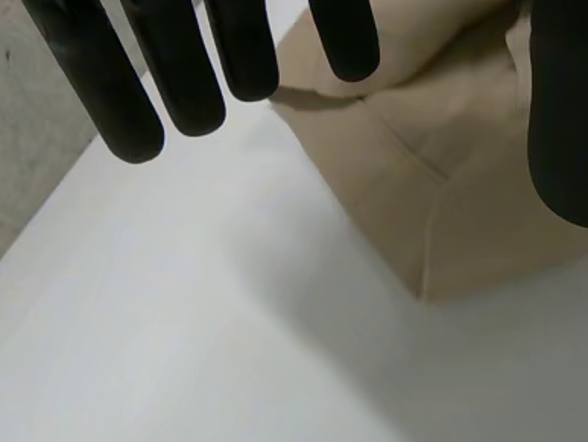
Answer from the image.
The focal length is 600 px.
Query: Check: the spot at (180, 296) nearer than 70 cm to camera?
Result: yes
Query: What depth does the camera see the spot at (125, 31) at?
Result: 55.2 cm
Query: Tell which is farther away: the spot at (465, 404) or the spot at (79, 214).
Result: the spot at (79, 214)
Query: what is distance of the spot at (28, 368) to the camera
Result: 35.3 cm
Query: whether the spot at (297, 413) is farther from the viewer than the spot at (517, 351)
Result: yes
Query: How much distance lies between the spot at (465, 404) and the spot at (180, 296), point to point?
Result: 15.8 cm
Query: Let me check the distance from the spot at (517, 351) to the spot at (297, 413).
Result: 7.3 cm
